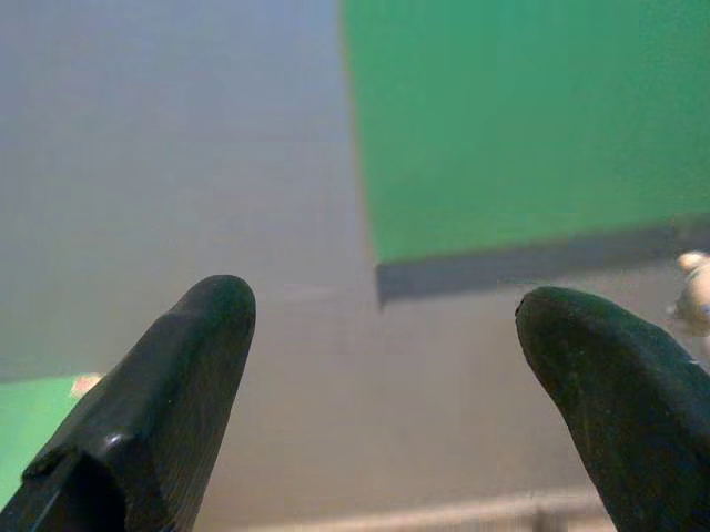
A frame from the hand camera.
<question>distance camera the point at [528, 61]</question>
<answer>31.5 cm</answer>
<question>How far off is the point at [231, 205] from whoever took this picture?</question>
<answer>37.5 cm</answer>
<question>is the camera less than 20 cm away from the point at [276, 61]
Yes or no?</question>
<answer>no</answer>
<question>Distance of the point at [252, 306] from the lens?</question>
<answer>10.4 cm</answer>
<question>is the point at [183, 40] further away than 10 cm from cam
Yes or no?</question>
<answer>yes</answer>
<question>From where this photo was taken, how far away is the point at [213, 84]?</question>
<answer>31.6 cm</answer>
